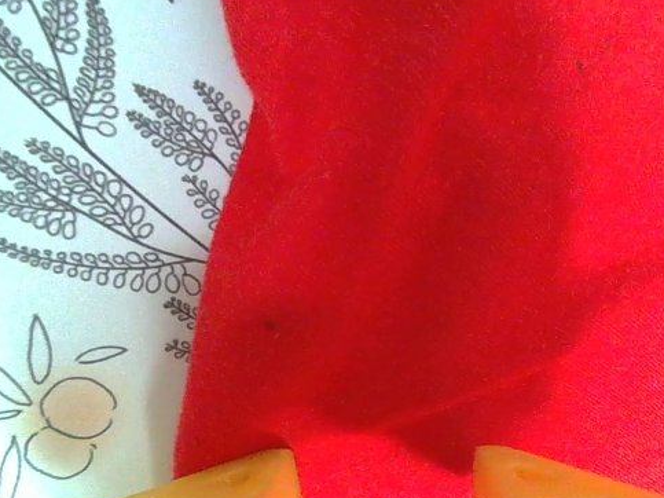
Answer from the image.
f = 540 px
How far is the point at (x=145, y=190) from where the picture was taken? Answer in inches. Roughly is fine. 3 in
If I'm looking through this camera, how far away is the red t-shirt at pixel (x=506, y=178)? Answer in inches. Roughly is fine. 3 in
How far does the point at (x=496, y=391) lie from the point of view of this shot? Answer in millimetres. 93 mm
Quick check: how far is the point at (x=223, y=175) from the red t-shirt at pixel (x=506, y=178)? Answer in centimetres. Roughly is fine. 4 cm
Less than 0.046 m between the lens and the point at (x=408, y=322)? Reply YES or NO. NO
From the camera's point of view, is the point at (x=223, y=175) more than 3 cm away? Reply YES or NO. YES
